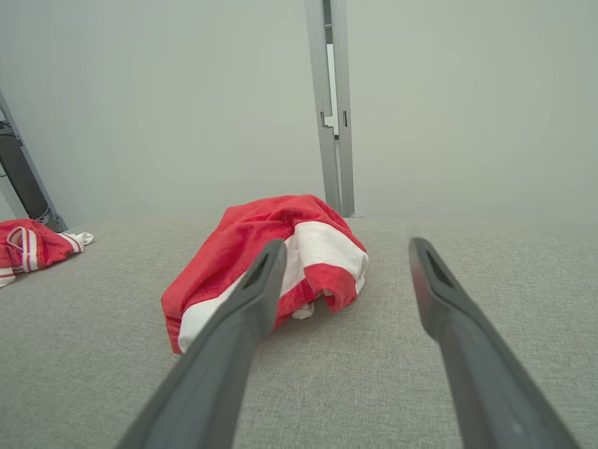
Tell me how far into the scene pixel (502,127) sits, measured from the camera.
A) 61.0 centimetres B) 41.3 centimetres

A) 61.0 centimetres

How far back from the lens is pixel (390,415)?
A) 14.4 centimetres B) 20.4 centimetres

B) 20.4 centimetres

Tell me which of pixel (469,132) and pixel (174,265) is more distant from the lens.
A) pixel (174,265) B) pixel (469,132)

B) pixel (469,132)

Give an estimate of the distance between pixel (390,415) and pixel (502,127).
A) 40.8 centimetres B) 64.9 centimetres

B) 64.9 centimetres

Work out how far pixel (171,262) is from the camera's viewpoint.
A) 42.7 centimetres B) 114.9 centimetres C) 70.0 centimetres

A) 42.7 centimetres

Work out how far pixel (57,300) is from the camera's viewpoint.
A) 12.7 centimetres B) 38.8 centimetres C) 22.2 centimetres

B) 38.8 centimetres

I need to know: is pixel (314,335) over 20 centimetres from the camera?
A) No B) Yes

B) Yes

